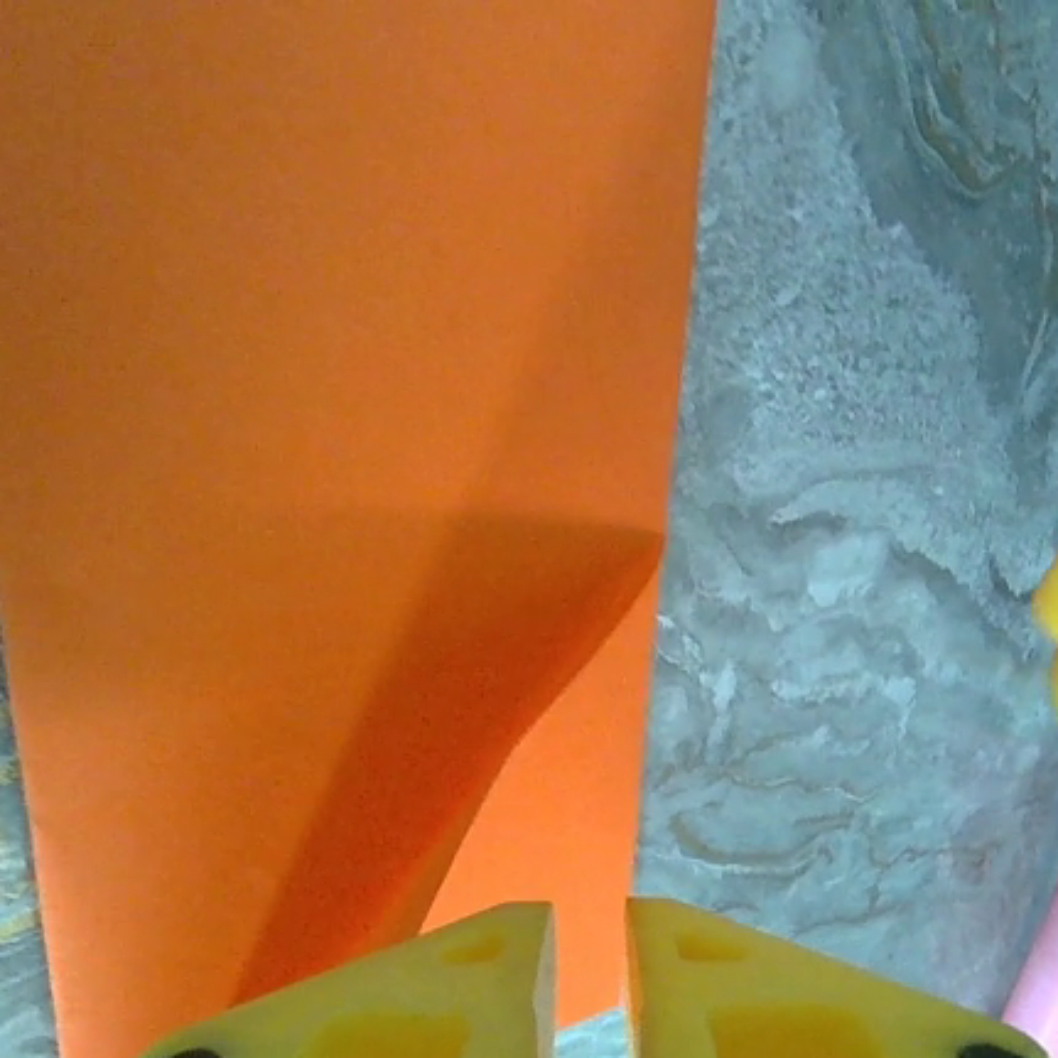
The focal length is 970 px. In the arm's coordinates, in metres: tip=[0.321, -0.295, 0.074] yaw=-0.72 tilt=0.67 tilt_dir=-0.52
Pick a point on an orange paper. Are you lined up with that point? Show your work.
Orange paper: pixel (322, 281)
Spot straight below the gripper: (343, 740)
Offset right in the picture ≈ 0.003 m
Offset up in the picture ≈ 0.062 m
Picture right, in the arm's axes = (cos(yaw), sin(yaw)) = (cos(-0.72), sin(-0.72)) = (0.752, -0.659)
Picture up, in the arm's axes = (-sin(yaw), cos(yaw)) = (0.659, 0.752)
Move = offset right * picture right + offset up * picture up = 0.003 * (0.752, -0.659) + 0.062 * (0.659, 0.752) = (0.043, 0.045) m
Target = tip + move = (0.321, -0.295) + (0.043, 0.045) = (0.364, -0.250) m
Length of the move = sqrt(0.043^2 + 0.045^2) = 0.062 m
Lined up (within 0.02 m)? 0.062 >= 0.02, so no
